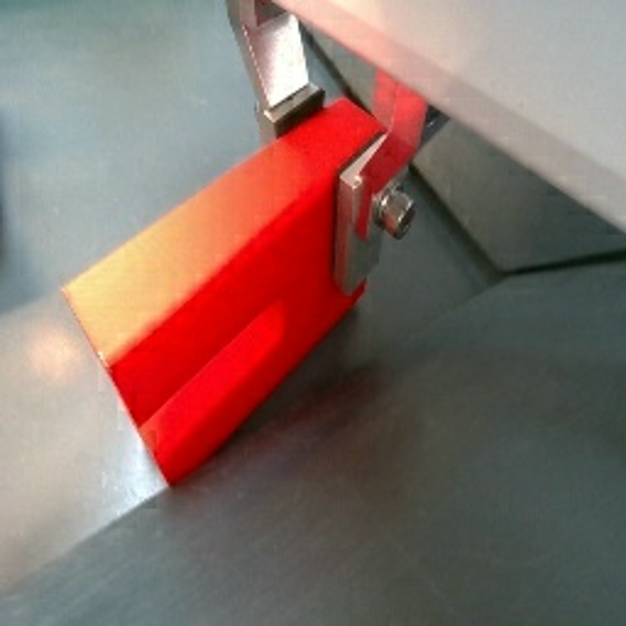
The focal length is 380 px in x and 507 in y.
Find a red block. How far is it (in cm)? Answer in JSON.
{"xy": [194, 321], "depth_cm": 10.5}
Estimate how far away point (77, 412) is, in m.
0.147
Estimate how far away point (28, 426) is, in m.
0.143
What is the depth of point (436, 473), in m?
0.090
